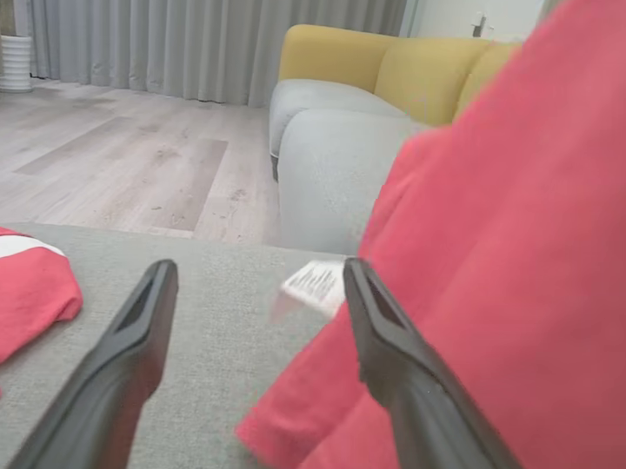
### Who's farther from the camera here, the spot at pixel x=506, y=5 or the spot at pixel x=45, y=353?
spot at pixel x=506, y=5

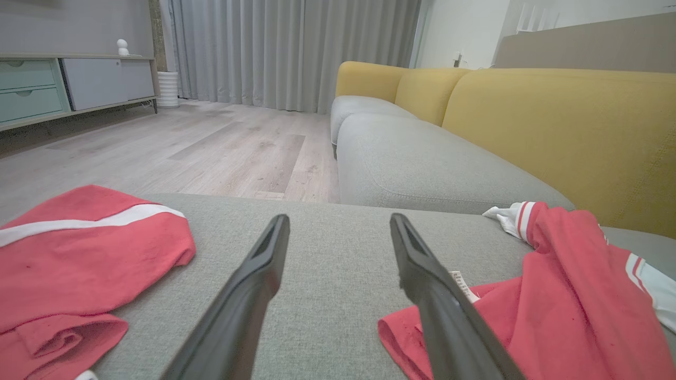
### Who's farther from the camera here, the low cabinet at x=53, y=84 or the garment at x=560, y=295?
low cabinet

